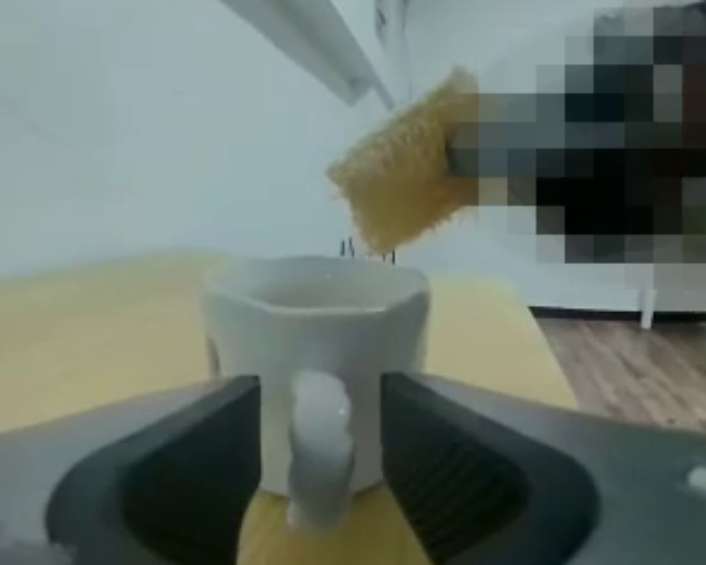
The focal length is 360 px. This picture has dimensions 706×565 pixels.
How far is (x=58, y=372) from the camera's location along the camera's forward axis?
21.4 centimetres

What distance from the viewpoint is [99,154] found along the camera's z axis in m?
0.460

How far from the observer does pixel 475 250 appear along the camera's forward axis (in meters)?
2.441

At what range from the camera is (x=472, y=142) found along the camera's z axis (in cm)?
12.5

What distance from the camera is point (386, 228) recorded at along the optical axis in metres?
0.141

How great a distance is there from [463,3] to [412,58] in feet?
1.865

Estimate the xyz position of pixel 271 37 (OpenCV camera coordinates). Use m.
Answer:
(-0.238, -0.732, 0.894)

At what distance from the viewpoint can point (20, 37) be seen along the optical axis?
27.4 centimetres

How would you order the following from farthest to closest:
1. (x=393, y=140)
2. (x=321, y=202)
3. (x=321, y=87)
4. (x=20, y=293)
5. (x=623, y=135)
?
(x=321, y=202) → (x=321, y=87) → (x=20, y=293) → (x=393, y=140) → (x=623, y=135)

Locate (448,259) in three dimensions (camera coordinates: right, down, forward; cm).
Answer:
(66.3, -14.5, 249.7)

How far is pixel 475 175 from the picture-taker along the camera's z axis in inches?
5.14

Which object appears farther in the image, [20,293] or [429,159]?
[20,293]

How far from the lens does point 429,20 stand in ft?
6.989

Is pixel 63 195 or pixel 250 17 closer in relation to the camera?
pixel 63 195

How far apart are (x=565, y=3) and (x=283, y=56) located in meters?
2.285

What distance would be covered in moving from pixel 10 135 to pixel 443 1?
9.120 feet

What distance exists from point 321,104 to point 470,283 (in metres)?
1.171
